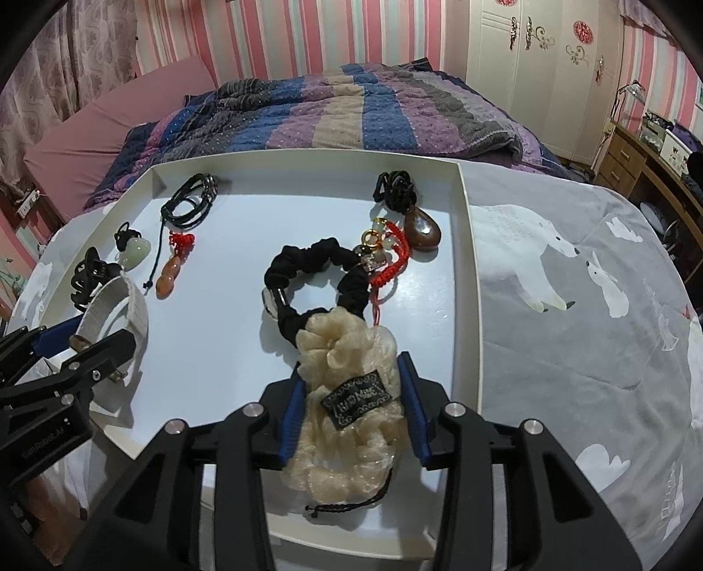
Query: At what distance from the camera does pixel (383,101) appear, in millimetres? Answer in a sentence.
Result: Pixel (383,101) has a depth from the camera of 1002 millimetres.
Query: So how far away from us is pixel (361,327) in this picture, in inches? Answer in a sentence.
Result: From where the picture was taken, pixel (361,327) is about 4.1 inches away.
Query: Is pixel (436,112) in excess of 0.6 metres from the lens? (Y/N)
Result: Y
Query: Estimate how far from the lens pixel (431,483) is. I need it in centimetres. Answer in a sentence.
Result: From the viewpoint of this photo, pixel (431,483) is 9.7 centimetres away.
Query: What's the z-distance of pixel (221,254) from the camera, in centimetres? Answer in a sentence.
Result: Looking through the camera, pixel (221,254) is about 18.5 centimetres away.
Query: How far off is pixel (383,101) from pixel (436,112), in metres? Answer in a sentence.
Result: The segment joining pixel (436,112) and pixel (383,101) has a length of 0.263 metres.
